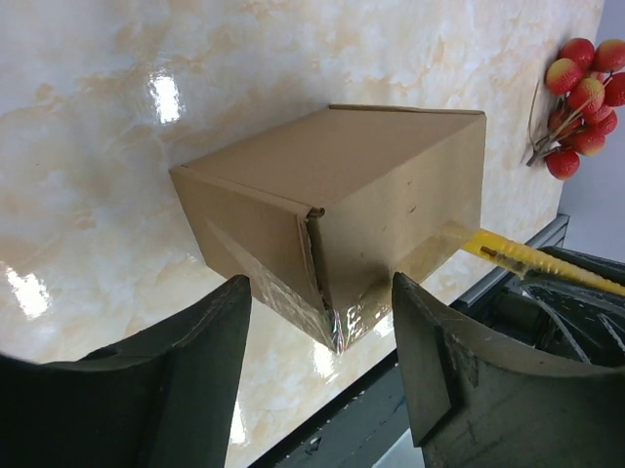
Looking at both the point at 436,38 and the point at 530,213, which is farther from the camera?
the point at 530,213

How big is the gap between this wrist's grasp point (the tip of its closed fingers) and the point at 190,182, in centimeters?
7.4

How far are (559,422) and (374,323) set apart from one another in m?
0.104

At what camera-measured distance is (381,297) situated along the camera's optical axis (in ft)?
0.495

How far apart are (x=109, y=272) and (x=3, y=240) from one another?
0.139 ft

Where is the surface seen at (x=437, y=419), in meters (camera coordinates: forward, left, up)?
(0.091, -0.029, -0.044)

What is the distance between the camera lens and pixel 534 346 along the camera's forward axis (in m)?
0.496

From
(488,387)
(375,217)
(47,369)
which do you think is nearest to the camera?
(47,369)

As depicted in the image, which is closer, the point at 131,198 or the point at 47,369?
the point at 47,369

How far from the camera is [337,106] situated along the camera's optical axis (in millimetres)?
234

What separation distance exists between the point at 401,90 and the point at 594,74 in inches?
13.78

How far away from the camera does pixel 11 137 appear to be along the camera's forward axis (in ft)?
0.456

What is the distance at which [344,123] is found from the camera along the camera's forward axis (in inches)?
7.78

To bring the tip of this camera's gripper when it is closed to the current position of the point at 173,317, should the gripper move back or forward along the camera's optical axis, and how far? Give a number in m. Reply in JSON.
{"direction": "back", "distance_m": 0.049}

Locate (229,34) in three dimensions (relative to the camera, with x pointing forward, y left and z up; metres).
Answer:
(0.184, 0.043, 0.097)

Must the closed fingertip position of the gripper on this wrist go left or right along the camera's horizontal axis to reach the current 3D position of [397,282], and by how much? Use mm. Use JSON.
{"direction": "right", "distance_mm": 28}

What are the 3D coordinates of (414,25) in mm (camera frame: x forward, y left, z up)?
(275, -70, 152)

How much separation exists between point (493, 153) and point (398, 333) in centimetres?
35.9

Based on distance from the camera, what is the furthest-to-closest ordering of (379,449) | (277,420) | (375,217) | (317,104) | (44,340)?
(379,449) → (277,420) → (317,104) → (44,340) → (375,217)

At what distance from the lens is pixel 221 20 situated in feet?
0.589

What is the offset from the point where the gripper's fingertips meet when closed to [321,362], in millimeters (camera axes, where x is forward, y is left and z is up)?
(163, -3, -86)

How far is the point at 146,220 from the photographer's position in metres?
0.182

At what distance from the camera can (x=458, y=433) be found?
0.077 metres

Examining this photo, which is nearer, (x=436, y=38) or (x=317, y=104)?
(x=317, y=104)

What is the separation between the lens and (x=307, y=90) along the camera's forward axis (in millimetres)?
225

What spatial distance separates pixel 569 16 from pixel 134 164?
1.796 ft

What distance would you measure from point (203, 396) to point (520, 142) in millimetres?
496
